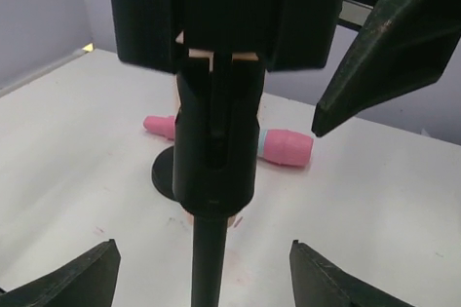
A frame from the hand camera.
<question>Sideways move to line up with the pink microphone at pixel column 281, row 146, please. Measure in cm.</question>
<answer>Right: 8.5 centimeters.</answer>
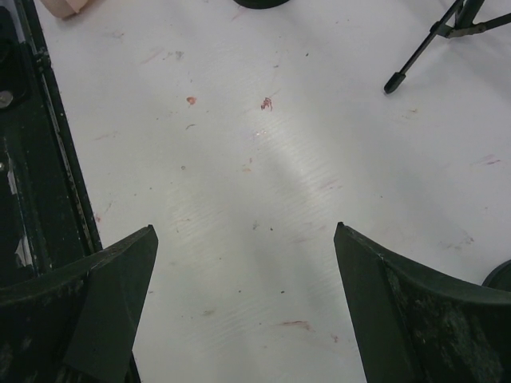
<question>Sideways move to line up with the tripod leg at pixel column 394, row 81, please. Measure in cm.</question>
<answer>Right: 14.5 centimeters.</answer>
